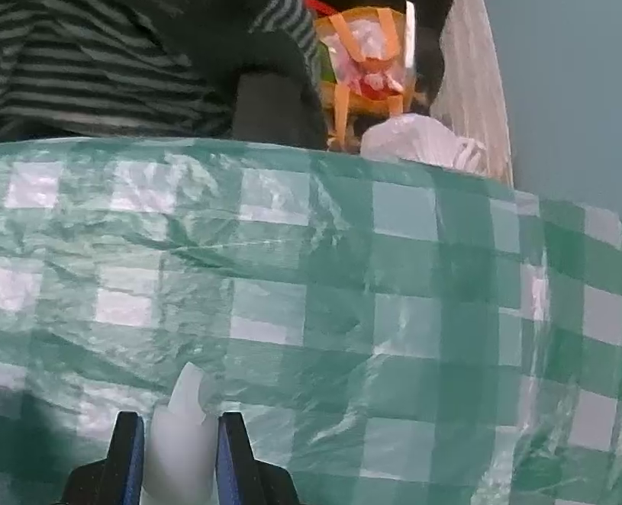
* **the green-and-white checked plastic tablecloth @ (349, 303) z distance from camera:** 231 millimeters
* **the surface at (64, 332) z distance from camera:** 213 millimeters
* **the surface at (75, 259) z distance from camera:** 226 millimeters
